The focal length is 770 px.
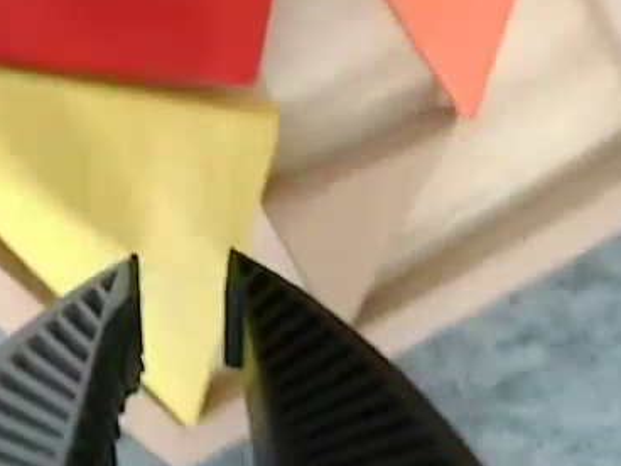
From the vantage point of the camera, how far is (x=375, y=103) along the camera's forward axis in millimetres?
121

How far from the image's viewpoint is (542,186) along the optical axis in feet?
0.445

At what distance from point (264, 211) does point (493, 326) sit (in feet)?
0.188

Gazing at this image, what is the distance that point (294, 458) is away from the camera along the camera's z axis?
0.278 ft

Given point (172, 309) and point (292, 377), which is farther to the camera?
point (172, 309)

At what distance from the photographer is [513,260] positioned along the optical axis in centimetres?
14.7

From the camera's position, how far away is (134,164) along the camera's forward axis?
0.376 feet

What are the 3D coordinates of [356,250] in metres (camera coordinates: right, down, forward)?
(0.008, 0.003, 0.137)

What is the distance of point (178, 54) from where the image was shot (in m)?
0.105

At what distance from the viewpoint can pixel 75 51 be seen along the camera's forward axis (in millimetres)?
103

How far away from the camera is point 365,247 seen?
137 mm

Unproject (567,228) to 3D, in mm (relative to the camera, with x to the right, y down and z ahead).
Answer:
(45, -1, 142)

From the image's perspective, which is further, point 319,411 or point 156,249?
point 156,249

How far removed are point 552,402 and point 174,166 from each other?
107 millimetres

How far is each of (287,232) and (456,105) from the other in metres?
0.034

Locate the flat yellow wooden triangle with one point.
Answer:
(76, 157)

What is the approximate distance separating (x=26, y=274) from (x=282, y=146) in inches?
1.94
